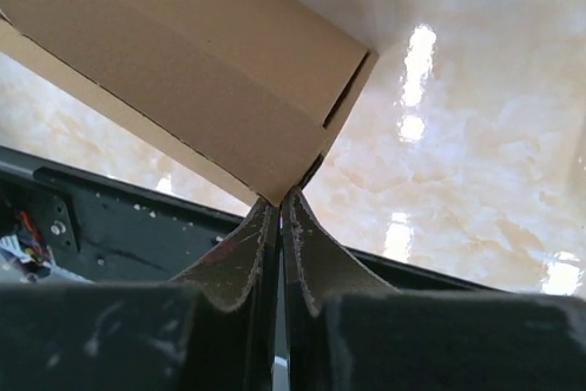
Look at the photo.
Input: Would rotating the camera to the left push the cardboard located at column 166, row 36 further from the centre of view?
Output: no
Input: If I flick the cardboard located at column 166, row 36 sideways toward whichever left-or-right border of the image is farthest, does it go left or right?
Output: right
